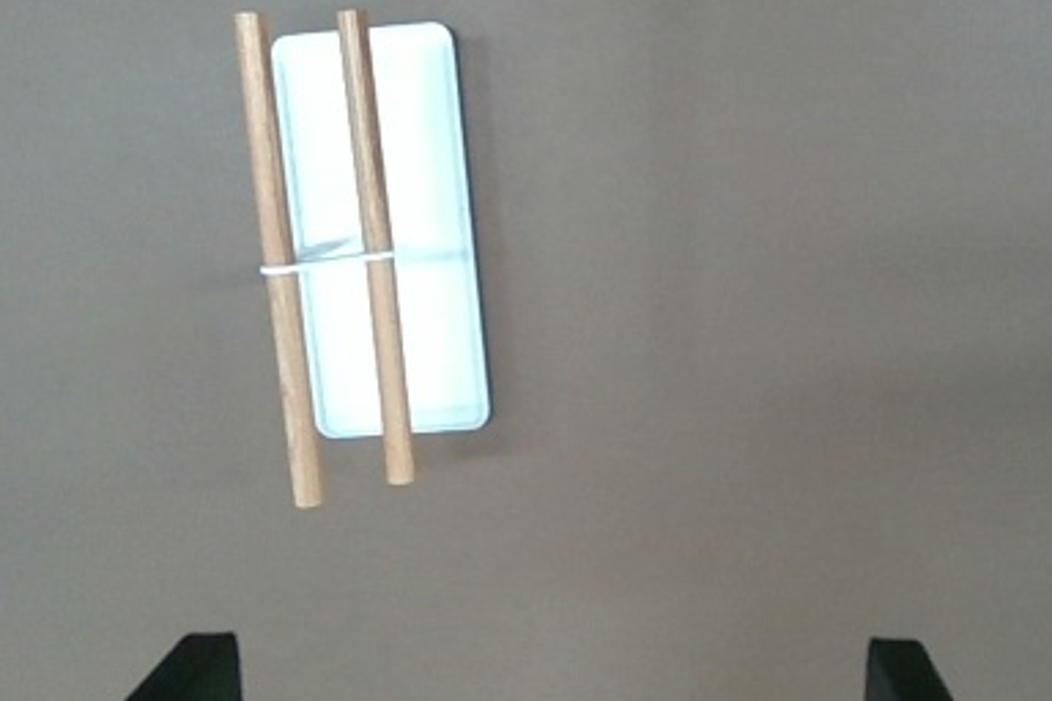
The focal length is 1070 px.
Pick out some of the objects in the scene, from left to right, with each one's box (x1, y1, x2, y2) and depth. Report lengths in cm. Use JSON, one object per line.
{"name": "wooden stick", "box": [236, 11, 323, 509], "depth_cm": 49.0}
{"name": "white plastic tray", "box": [271, 22, 490, 438], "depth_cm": 61.8}
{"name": "wooden stick", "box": [337, 8, 414, 485], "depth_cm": 51.2}

